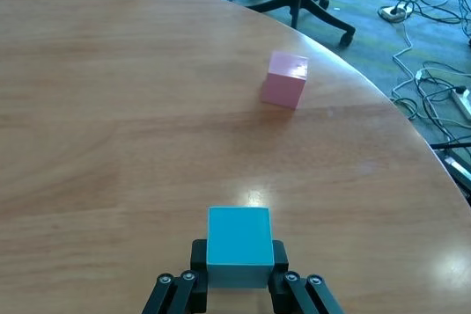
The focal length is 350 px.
Operator: Edge to edge, how wide is the blue block?
[a] 5.0 centimeters [b] 1.7 centimeters [c] 2.9 centimeters
Robot: [c]
